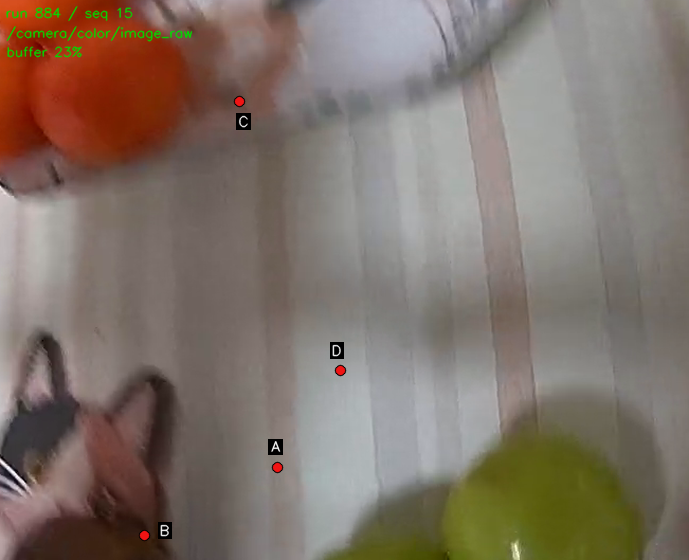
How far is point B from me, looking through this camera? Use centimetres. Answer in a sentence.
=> Relative to the camera, point B sits at a depth of 23.3 cm.
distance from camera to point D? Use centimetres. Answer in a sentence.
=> Point D appears at a camera distance of 23.7 cm.
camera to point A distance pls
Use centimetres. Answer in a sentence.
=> Point A has a depth from the camera of 23.6 cm.
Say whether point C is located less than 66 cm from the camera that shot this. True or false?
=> True
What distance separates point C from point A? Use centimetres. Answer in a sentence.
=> The direct distance between point C and point A works out to 14.9 cm.
